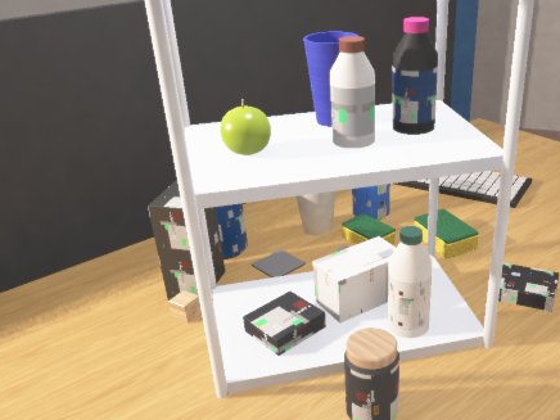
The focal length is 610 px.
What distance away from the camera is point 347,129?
0.742 meters

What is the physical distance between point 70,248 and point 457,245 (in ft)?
2.431

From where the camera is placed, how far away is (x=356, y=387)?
0.693 metres

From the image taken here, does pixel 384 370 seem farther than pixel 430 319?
No

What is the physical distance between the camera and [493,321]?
0.805 metres

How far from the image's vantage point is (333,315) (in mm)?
889

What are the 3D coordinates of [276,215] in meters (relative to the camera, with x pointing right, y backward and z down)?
(-0.005, -1.235, 0.011)

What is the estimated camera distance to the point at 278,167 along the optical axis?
717mm

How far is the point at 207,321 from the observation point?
0.735 metres

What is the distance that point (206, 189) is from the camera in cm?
67.8

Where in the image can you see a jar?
[371,378]

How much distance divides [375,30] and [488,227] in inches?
24.28

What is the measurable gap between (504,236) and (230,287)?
0.444m

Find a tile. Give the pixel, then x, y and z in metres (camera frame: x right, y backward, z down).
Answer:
(278,263), at (-0.002, -1.064, 0.094)

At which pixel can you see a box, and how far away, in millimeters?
(528, 287), 901 millimeters

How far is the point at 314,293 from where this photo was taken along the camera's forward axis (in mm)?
952

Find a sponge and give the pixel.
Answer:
(450,234)

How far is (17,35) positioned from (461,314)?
33.01 inches

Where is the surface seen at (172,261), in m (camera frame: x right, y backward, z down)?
(-0.163, -0.958, 0.080)
